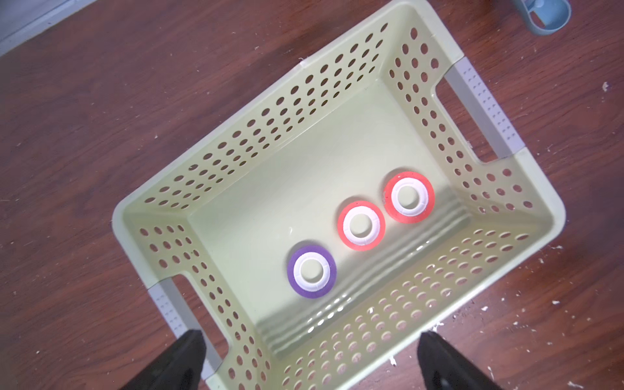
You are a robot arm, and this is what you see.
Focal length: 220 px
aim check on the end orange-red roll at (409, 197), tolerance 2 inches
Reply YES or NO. NO
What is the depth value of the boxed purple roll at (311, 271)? About 9.8 inches
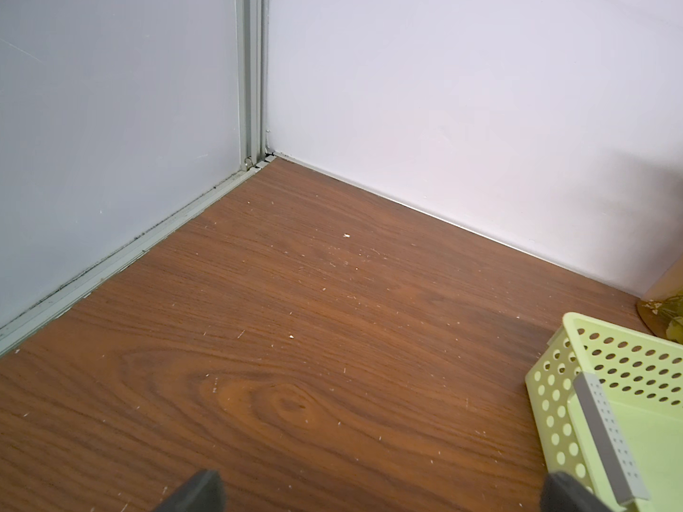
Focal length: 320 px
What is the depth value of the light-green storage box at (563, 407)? About 9.9 inches
